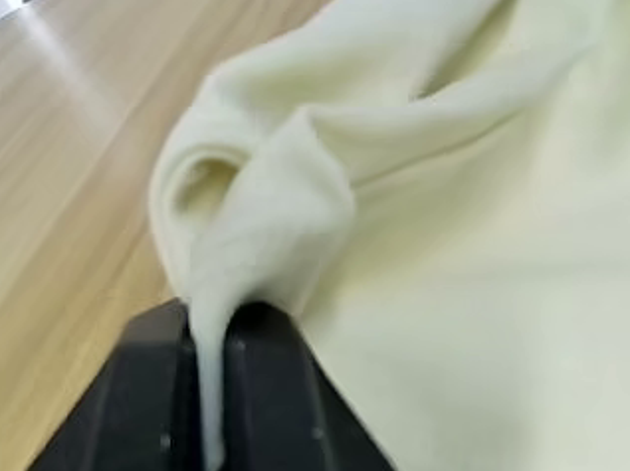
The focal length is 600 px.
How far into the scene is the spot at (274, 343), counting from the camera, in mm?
73 mm.

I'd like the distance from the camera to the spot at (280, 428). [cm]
6.4 cm.

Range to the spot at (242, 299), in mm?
79 mm.

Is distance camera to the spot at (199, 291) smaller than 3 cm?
Nope.

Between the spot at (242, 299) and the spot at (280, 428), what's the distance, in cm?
2.0 cm.

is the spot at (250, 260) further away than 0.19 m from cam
Nope.

